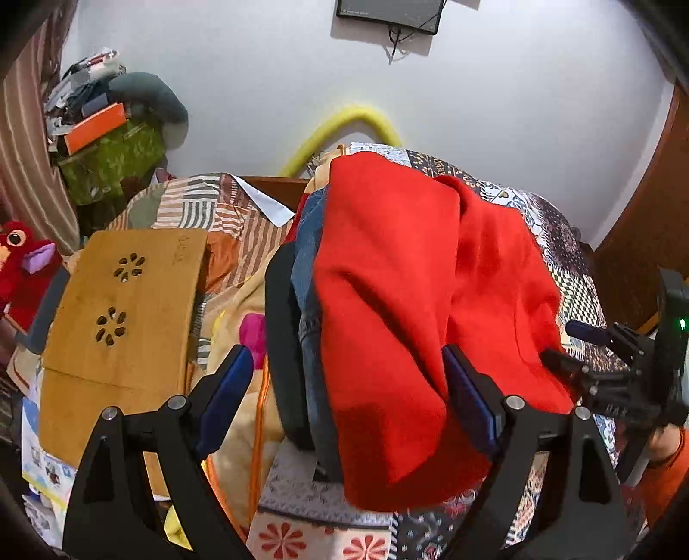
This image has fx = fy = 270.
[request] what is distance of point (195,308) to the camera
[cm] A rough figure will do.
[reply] Approximately 45 centimetres
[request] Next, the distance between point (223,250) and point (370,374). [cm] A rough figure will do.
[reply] Approximately 57 centimetres
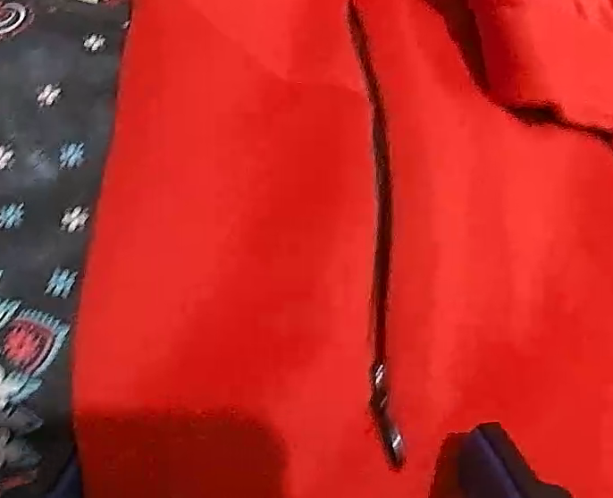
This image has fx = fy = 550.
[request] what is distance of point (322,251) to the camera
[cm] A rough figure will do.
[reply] Approximately 12 centimetres
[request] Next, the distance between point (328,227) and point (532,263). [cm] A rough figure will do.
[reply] Approximately 8 centimetres
